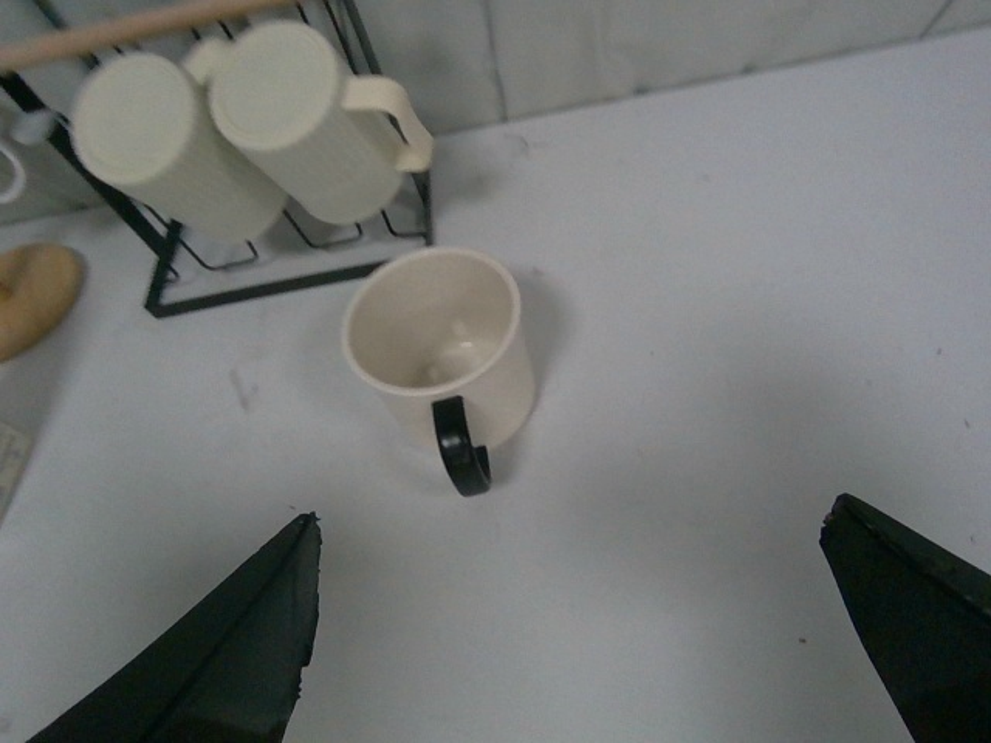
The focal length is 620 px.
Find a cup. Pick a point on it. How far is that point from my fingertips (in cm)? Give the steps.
Where the fingertips would meet: pixel (545, 517), depth ≈ 10.0 cm
Cup: pixel (440, 339), depth ≈ 40.5 cm
Forward = object depth − fingertip depth = 40.5 − 10.0 = 30.5 cm
Right of the fingertips ≈ -4.5 cm
Down from the fingertips ≈ -4.8 cm
Total distance = √(forward² + right² + down²) = √(30.5² + (-4.5)² + (-4.8)²) = 31.2 cm
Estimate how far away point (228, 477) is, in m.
0.387
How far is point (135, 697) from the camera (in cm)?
6.3
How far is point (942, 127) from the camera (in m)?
0.439
